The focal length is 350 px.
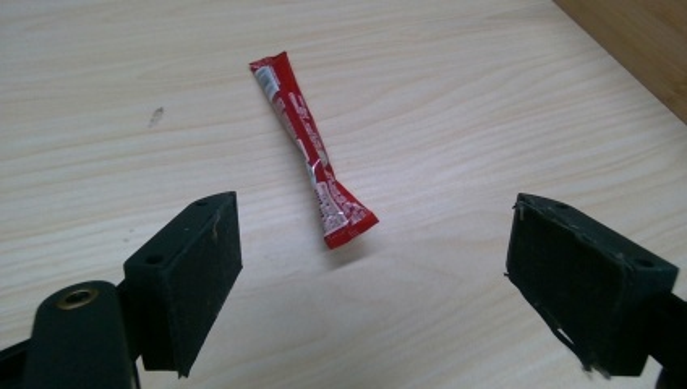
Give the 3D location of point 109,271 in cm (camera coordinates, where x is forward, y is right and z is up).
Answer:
(16.4, -11.0, -3.6)

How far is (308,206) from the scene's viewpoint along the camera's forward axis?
0.191 metres

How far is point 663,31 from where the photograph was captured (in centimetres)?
25.1

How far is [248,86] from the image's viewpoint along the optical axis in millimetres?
234

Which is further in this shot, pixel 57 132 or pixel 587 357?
pixel 57 132

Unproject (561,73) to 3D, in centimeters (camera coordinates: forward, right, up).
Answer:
(27.0, 16.8, 9.4)

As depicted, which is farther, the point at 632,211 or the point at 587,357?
the point at 632,211

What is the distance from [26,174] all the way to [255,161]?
4.73 inches

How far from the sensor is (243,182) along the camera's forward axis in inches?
7.69

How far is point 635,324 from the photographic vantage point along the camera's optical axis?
0.066 m

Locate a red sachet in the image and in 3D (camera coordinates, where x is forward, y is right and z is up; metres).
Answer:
[313,149], at (0.196, -0.017, 0.025)

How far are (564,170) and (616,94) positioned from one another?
99mm

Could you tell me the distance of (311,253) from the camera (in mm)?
177

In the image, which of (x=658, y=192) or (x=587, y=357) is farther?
(x=658, y=192)

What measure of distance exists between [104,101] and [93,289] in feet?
0.657

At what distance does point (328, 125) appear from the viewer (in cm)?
22.2

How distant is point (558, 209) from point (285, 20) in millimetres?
257

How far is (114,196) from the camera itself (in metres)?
0.184
